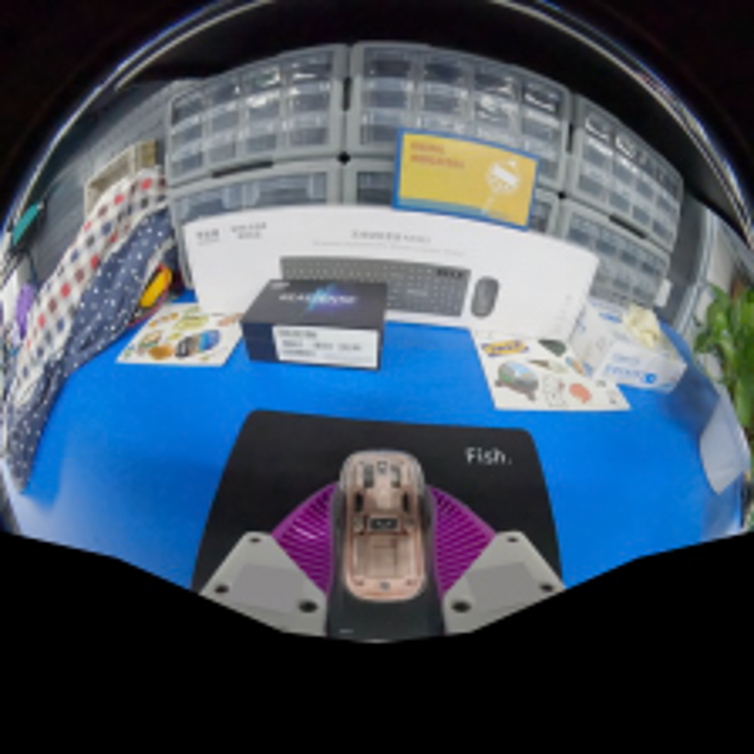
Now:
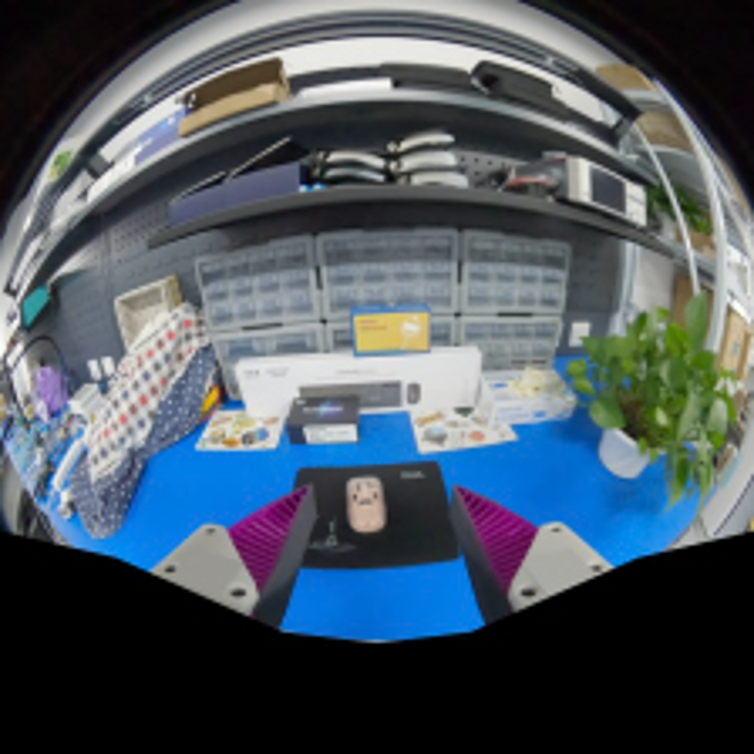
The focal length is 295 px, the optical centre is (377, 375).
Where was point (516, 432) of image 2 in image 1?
[626, 398]
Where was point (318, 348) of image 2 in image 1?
[327, 199]
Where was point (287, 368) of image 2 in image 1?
[265, 224]
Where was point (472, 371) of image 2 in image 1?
[580, 284]
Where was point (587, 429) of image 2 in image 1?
[690, 414]
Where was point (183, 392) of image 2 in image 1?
[117, 275]
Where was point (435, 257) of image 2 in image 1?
[538, 106]
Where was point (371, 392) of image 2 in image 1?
[413, 280]
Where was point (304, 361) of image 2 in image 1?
[297, 212]
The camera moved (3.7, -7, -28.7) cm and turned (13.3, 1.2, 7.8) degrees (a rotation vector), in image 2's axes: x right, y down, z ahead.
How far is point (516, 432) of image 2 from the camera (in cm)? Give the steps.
In image 1: (626, 398)
Lens distortion: too large to triangulate
Estimated depth ≈ 57.1 cm
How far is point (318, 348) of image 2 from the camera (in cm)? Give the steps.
In image 1: (327, 199)
Lens distortion: too large to triangulate
Estimated depth ≈ 65.0 cm
